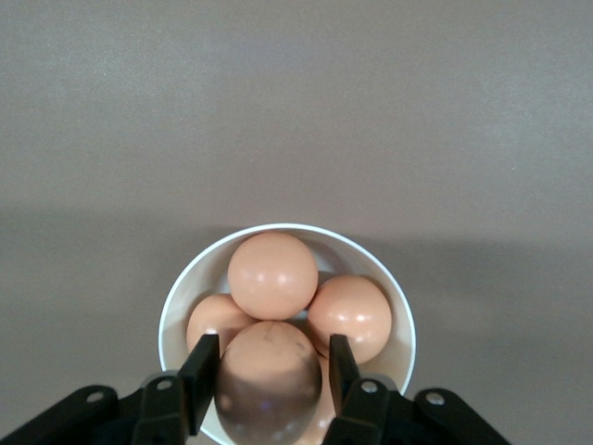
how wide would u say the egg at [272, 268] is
3.9 cm
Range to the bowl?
19.2 cm
